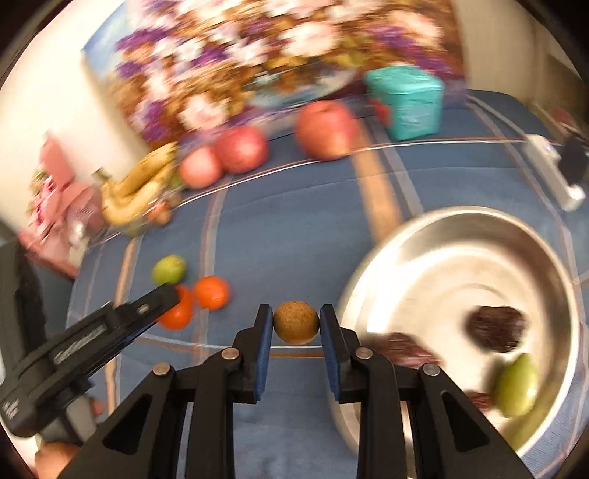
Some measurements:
**Question:** Which has the larger depth value, the brown kiwi at (295,322) or the point at (248,430)? Use a full sentence.
**Answer:** In terms of distance to the camera, between the brown kiwi at (295,322) and the point at (248,430) the larger belongs to the point at (248,430).

**Question:** For my depth test, please say which of the point at (464,119) and the steel bowl at (460,236) is the farther object. Use a full sentence.
**Answer:** Comparing the steel bowl at (460,236) and the point at (464,119), the more distant object is the point at (464,119).

**Question:** Is the camera closer to the point at (241,175) than to the point at (266,241)? (yes/no)
**Answer:** no

**Question:** how far is the steel bowl at (460,236) from the brown kiwi at (295,322) in real life
Use a full sentence.
**Answer:** The Euclidean distance from the brown kiwi at (295,322) to the steel bowl at (460,236) measures 16.1 cm.

**Question:** How far are the point at (266,241) and the point at (129,221) from each other? Reply in plain English.
**Answer:** Straight-line distance, the point at (266,241) to the point at (129,221): 27.7 cm.

**Question:** What's the range from the camera to the point at (269,371)? Use a full sentence.
**Answer:** The point at (269,371) has a depth from the camera of 18.4 cm.

**Question:** What distance is the point at (129,221) from the camera at? Use a full sentence.
**Answer:** In this image, the depth of the point at (129,221) is roughly 32.2 cm.

**Question:** Can you tell how far the point at (154,202) is from the camera? Use a full sentence.
**Answer:** The point at (154,202) appears at a camera distance of 30.9 cm.

